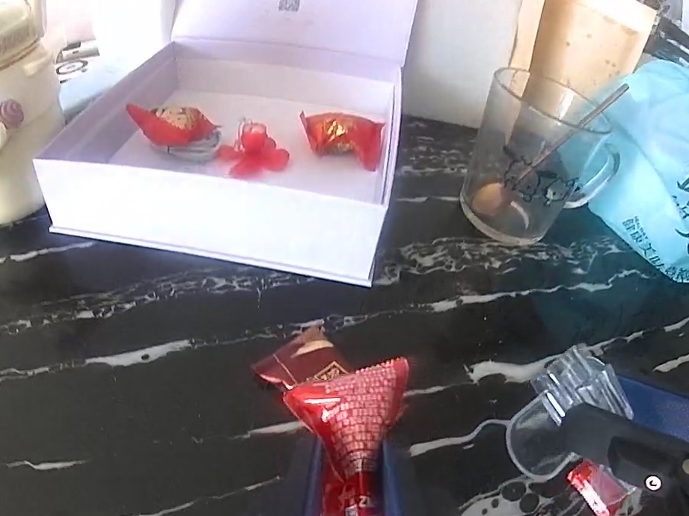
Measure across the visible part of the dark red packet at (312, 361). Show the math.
Physical size ≈ 3.9 cm
Endpoints: (272, 387), (335, 347)
Size in pixels = √((335 − 272)² + (387 − 347)²) = 75 px
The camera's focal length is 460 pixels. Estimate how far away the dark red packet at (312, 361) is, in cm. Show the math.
Depth = focal length × physical size / size in pixels = 460 × 3.9 / 75 = 23.9 cm
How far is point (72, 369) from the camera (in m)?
0.209
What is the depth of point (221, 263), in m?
0.267
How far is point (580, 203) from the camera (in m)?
0.323
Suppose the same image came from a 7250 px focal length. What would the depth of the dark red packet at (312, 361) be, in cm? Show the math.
Depth = focal length × physical size / size in pixels = 7250 × 3.9 / 75 = 377.0 cm
